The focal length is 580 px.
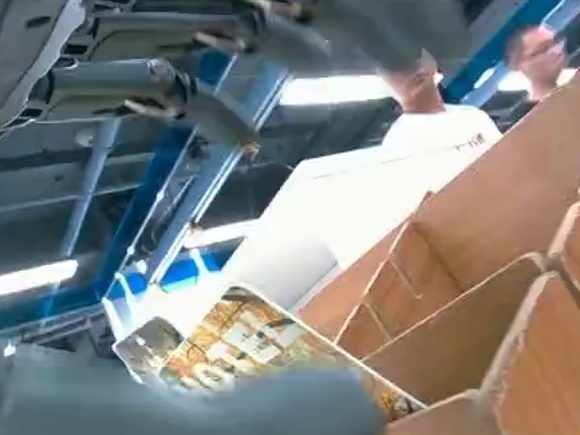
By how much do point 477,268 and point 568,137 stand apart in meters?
0.060

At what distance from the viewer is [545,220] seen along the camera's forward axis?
200mm

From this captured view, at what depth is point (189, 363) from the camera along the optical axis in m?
0.129

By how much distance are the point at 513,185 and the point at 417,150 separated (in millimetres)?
302

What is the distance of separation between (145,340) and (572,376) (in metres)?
0.149

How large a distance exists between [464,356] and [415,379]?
15 millimetres

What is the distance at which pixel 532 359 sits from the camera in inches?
3.54

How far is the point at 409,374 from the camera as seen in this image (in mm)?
130

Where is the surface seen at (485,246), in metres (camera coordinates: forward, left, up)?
(0.218, -0.075, -0.011)

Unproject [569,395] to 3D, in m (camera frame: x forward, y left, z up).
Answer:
(0.091, -0.046, -0.029)

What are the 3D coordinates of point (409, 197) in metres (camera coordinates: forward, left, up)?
(0.475, -0.099, 0.016)

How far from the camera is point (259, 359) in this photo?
4.61 inches

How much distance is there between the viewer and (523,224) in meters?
0.206

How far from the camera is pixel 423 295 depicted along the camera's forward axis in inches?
8.65

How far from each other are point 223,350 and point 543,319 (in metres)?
0.063

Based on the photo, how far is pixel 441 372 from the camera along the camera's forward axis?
4.89 inches

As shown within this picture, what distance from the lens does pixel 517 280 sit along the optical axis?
10.7 centimetres
